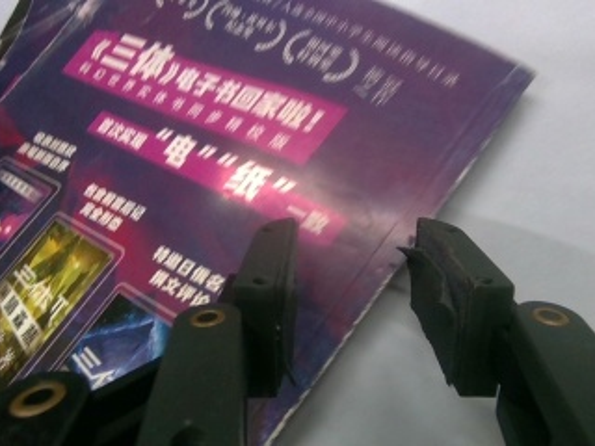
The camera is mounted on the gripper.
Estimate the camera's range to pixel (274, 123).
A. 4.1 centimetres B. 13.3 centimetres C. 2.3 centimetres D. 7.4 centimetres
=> B.
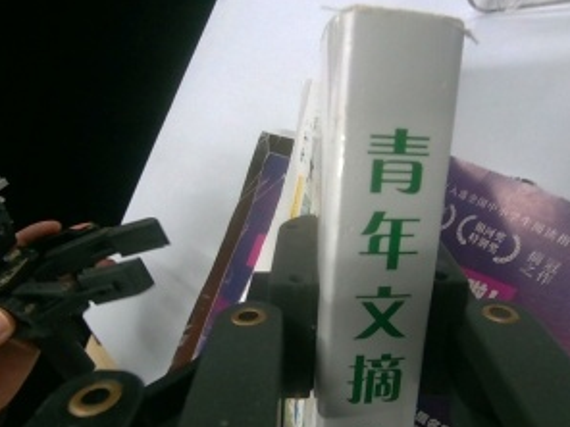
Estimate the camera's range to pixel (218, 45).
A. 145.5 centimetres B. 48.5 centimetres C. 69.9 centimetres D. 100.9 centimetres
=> B.
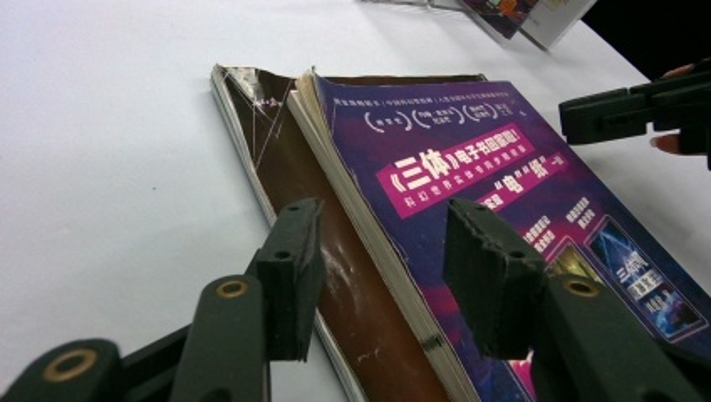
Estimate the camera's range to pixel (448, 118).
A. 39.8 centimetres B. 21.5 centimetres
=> B.
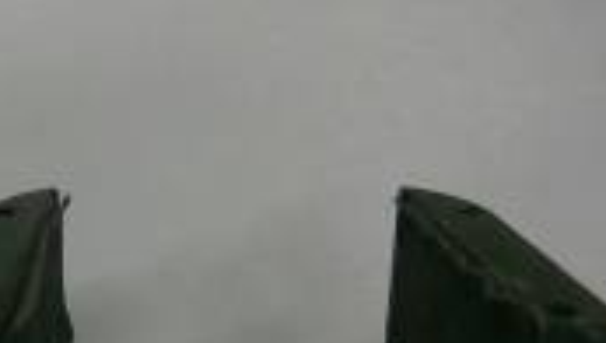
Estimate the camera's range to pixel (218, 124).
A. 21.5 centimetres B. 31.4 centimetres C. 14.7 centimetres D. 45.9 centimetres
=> C.
